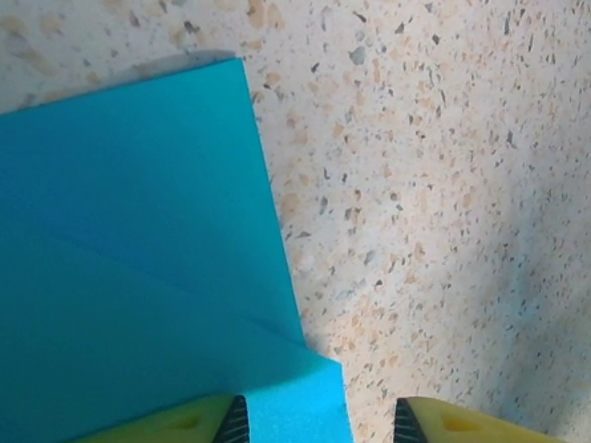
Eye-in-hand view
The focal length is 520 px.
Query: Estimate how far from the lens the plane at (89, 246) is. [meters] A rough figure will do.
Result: ~0.07 m
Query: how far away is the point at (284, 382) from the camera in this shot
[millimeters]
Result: ~100 mm
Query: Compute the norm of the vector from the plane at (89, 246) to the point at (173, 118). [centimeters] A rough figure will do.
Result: ~2 cm
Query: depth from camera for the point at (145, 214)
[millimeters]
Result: ~75 mm
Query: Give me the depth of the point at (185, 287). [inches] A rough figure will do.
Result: ~3 in
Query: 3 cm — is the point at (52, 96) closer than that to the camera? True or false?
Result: false
